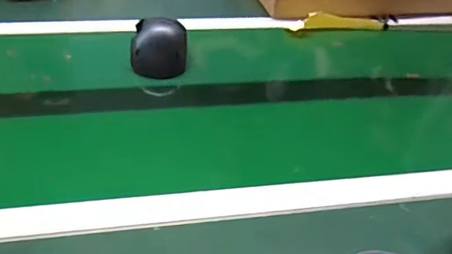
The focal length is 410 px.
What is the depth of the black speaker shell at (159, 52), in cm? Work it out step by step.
Edges: (158, 17), (158, 80)
True size ~ 10.5 cm
Apparent size = 80 - 17 = 63 px
Depth = focal length * true size / apparent size = 410 * 10.5 / 63 = 68.3 cm
